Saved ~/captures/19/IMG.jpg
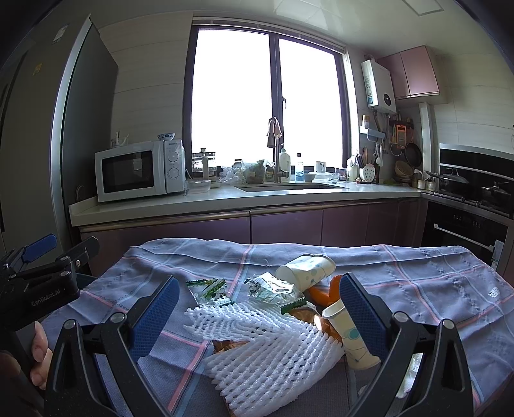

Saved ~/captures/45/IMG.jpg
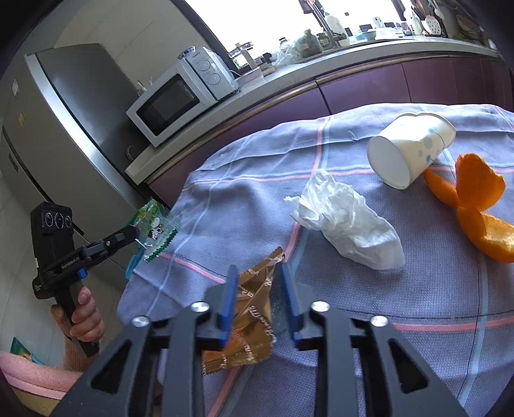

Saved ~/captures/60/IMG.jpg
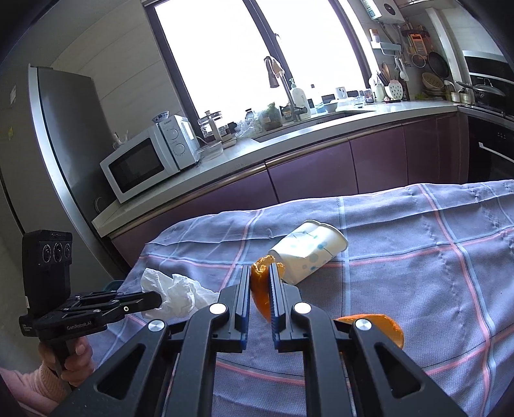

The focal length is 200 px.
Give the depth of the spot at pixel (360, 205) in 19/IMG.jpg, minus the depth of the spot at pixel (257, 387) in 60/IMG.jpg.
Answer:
82.7 cm
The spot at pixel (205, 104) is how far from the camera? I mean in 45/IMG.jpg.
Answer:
67.3 cm
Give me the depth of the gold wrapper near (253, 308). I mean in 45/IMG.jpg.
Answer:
11.4 cm
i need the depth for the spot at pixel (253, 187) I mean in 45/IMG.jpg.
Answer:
26.4 cm
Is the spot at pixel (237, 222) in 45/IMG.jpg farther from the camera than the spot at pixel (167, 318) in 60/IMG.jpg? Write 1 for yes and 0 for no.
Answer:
1
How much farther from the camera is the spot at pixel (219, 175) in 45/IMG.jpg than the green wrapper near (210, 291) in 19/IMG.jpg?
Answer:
6.3 cm
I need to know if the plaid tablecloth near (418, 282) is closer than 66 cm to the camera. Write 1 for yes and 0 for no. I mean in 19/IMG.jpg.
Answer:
1
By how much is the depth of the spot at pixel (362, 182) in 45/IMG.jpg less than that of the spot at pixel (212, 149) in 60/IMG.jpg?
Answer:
69.7 cm
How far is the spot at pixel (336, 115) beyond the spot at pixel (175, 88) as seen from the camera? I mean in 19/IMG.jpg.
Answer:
56.8 cm
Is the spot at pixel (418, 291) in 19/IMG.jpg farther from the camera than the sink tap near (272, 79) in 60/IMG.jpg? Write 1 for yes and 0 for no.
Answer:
0
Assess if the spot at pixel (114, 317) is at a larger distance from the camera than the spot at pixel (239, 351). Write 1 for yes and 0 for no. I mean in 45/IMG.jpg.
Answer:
1
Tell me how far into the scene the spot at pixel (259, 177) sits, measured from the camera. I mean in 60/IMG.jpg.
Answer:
69.3 cm
